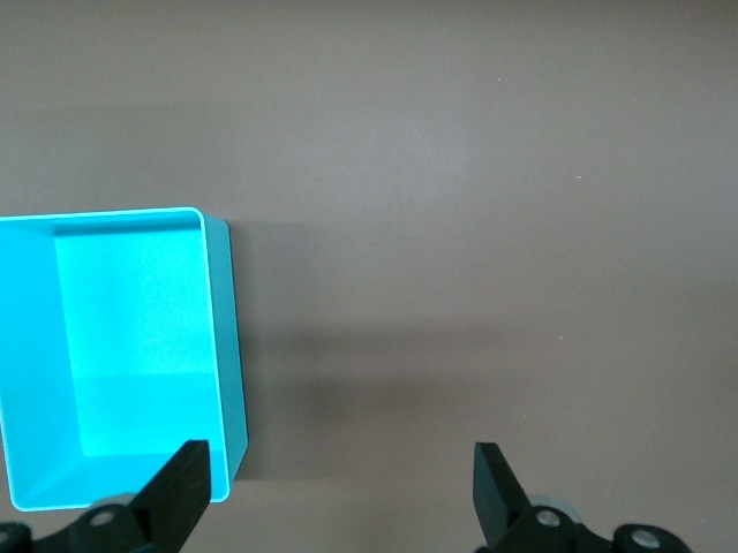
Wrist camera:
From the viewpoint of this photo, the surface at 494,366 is 54 centimetres away.
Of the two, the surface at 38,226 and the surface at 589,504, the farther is the surface at 589,504.
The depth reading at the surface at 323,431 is 56 centimetres.
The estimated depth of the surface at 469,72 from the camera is 49 centimetres.
